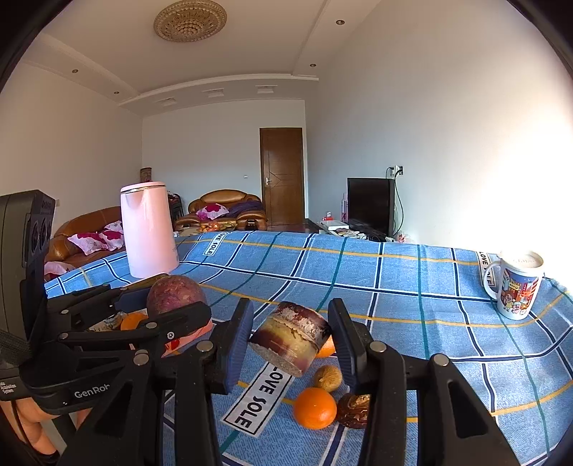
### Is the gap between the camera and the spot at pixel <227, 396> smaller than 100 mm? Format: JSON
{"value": false}

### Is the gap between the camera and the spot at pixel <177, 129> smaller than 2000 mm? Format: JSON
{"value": false}

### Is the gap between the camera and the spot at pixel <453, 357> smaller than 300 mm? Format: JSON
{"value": true}

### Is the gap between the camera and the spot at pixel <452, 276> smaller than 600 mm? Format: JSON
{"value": true}

